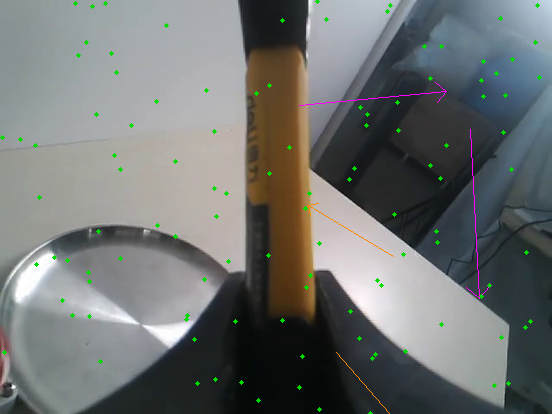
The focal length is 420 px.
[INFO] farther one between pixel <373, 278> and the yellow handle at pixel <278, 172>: pixel <373, 278>
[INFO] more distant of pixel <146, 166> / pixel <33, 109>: pixel <146, 166>
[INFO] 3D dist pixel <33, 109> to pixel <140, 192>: 7 inches
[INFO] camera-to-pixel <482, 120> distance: 110 inches
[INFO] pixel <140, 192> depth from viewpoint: 24 inches
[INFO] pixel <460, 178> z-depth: 104 inches
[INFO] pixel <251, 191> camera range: 3 inches
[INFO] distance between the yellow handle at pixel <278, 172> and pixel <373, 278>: 27 inches
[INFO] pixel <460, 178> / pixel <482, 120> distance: 18 inches
